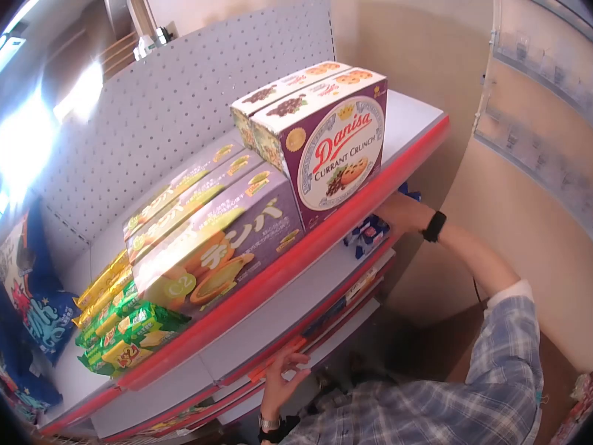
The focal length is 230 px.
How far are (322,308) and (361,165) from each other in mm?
391

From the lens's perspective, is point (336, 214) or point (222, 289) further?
point (336, 214)

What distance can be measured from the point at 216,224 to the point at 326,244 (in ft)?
0.474

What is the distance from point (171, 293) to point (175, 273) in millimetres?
23

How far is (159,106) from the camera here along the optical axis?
0.290m

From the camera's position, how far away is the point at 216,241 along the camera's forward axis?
0.516ft

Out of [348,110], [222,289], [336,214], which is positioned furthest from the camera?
[336,214]

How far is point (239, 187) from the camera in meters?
0.168

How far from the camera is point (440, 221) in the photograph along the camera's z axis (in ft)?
1.215

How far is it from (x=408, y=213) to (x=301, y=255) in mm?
282

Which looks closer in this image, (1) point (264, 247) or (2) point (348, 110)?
(2) point (348, 110)

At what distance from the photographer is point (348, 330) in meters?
1.366

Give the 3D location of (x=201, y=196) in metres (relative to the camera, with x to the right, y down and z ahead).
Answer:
(-0.076, -0.020, 0.171)

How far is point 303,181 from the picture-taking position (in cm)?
18.4

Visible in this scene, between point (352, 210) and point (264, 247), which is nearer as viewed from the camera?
point (264, 247)

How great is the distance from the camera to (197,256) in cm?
15.2

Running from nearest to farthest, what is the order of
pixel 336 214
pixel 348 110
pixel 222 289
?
pixel 348 110
pixel 222 289
pixel 336 214

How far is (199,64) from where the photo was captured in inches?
11.34

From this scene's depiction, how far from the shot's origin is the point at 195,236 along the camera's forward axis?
15.0 centimetres

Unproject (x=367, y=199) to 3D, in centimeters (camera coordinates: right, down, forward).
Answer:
(8.7, -2.8, 27.0)

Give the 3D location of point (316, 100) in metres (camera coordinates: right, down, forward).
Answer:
(0.014, -0.089, 0.150)

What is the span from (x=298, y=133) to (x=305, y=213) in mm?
87

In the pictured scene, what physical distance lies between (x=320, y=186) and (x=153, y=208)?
0.154m
